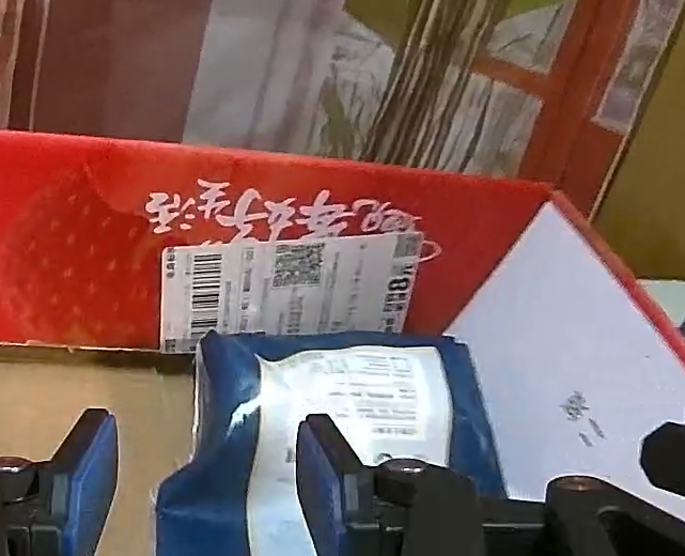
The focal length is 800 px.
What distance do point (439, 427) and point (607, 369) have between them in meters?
0.082

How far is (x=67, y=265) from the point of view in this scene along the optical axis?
13.40 inches

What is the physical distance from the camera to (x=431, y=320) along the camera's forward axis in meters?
0.435

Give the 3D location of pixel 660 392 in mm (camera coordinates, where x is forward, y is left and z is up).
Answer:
(327, -140, -50)

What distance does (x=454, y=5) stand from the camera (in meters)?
0.554

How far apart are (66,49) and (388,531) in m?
0.467

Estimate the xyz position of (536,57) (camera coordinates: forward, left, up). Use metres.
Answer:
(0.601, -0.158, 0.170)

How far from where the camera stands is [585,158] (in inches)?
26.79

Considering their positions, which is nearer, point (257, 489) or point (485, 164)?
point (257, 489)

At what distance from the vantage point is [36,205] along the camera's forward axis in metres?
0.318

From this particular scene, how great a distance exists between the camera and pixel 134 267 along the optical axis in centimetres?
35.1

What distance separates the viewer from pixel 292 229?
36.7cm

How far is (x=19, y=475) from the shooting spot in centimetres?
9.5

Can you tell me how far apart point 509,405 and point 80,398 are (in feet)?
0.688

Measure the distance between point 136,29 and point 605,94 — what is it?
1.287ft

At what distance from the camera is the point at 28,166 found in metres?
0.305

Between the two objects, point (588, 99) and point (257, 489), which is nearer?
point (257, 489)

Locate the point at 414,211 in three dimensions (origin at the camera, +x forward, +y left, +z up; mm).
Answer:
(385, -35, 32)

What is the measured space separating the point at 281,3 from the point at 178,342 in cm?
25.8

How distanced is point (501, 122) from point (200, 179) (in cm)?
35.9
